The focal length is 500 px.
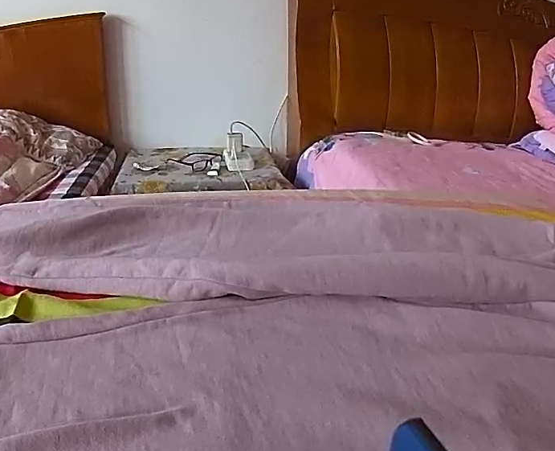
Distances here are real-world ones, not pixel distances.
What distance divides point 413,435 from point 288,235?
41.4 cm

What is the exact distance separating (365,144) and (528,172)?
19.30 inches

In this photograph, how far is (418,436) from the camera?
100 millimetres

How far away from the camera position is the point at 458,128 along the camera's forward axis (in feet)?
5.332

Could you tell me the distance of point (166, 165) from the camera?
1.473 meters

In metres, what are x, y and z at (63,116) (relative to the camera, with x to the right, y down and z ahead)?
(-0.700, -0.380, 1.528)

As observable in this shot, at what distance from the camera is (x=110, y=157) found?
1.491 meters

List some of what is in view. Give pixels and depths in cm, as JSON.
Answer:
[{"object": "small nightstand", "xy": [197, 169], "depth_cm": 143.8}, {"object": "lilac pants", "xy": [189, 402], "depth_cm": 27.4}]

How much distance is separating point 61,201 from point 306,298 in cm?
37.0

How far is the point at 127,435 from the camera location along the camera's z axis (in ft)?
0.803

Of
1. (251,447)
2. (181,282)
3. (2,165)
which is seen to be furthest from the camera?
(2,165)

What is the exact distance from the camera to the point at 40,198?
1142 mm

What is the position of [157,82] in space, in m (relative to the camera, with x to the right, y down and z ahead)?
(-0.386, -0.489, 1.595)

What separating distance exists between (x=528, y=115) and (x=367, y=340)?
5.449ft

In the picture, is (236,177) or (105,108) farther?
(105,108)

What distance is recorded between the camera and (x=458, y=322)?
0.361 m

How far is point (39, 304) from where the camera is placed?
0.358 m

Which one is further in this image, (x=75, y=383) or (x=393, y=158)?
(x=393, y=158)
